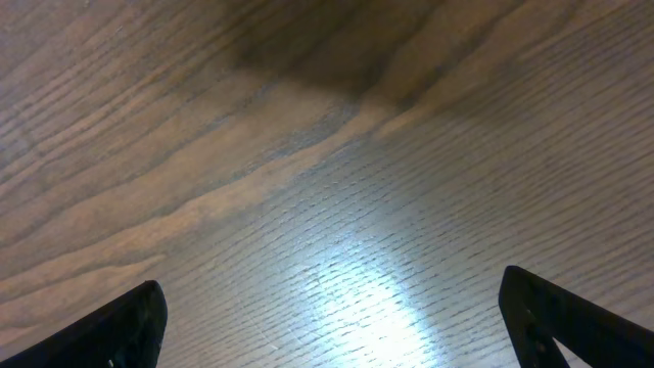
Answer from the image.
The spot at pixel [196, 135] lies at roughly 17.6 cm from the camera.
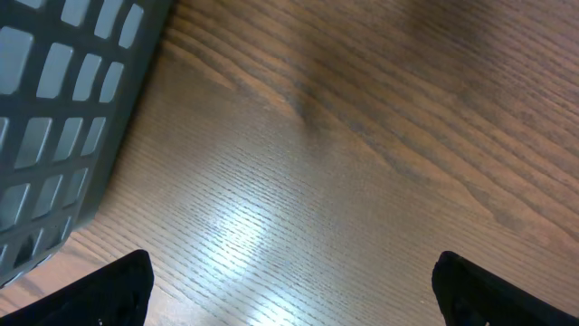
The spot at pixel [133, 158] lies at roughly 24.2 cm from the camera.
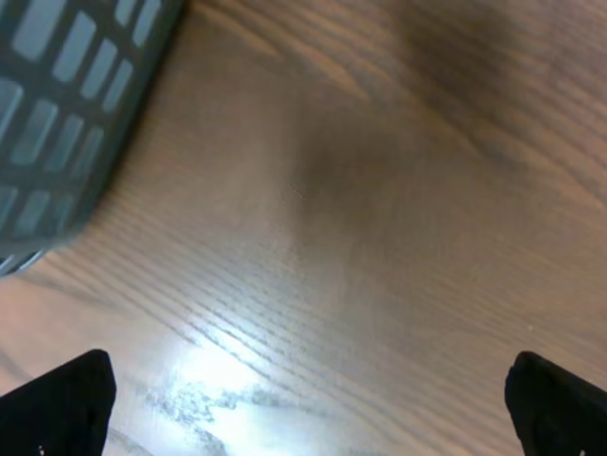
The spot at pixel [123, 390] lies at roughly 25.4 cm from the camera.
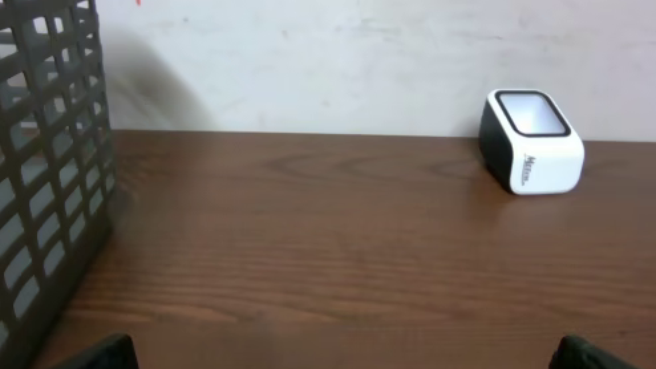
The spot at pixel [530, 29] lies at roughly 55.7 cm from the camera.
